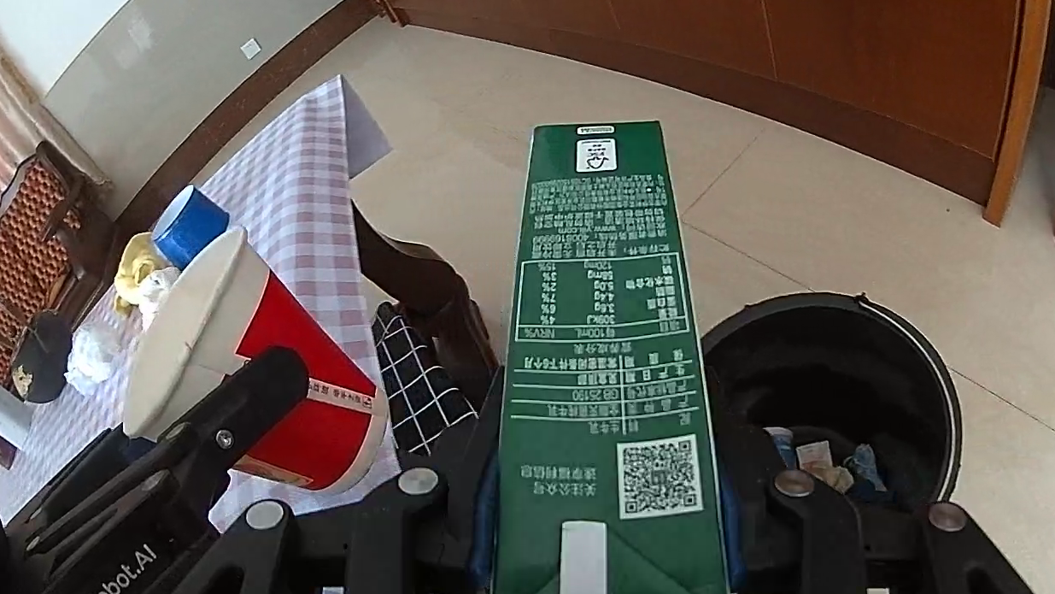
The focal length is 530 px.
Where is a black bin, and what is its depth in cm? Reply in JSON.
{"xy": [835, 367], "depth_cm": 45.8}
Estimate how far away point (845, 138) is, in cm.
79.3
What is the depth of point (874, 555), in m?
0.062
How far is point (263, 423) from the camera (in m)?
0.109
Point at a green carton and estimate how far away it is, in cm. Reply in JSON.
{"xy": [607, 518], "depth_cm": 7.8}
